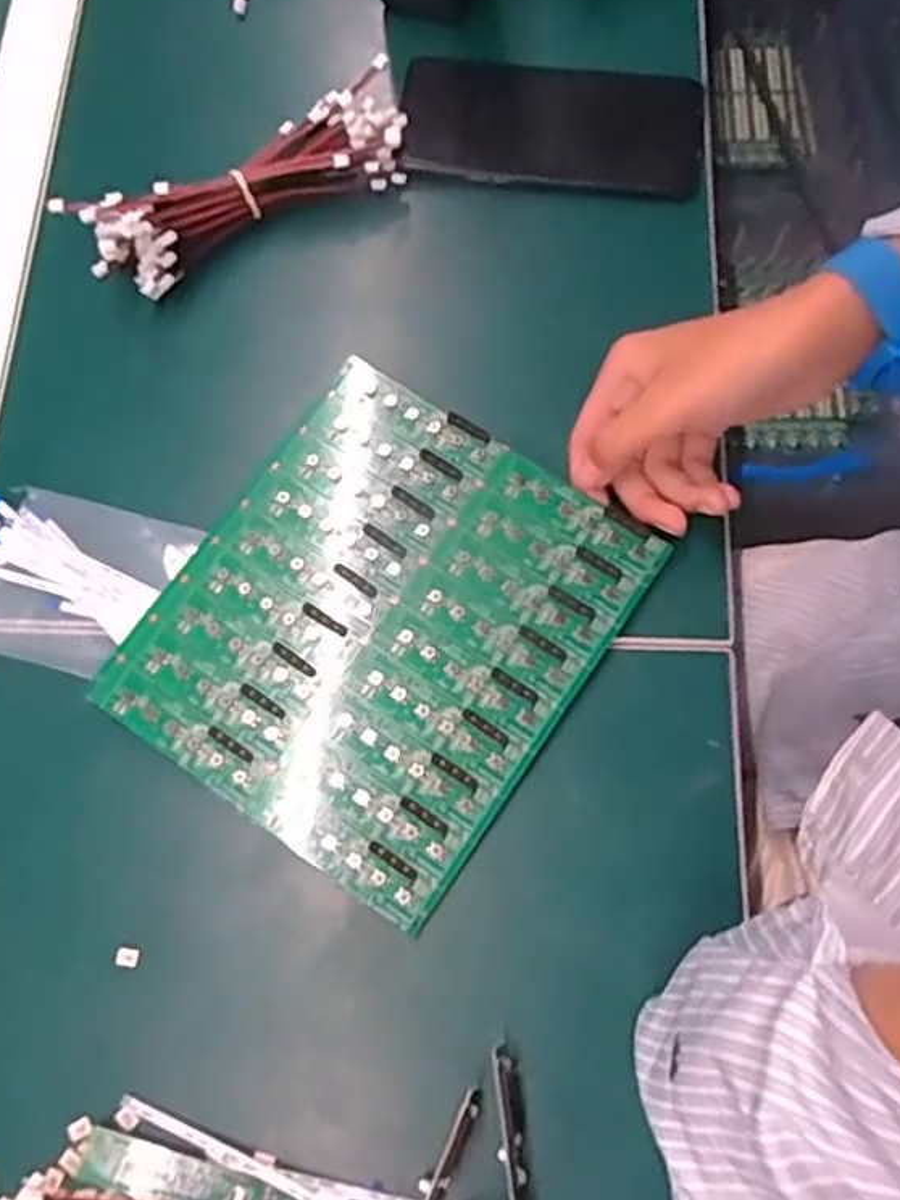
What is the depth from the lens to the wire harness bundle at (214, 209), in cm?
45.9
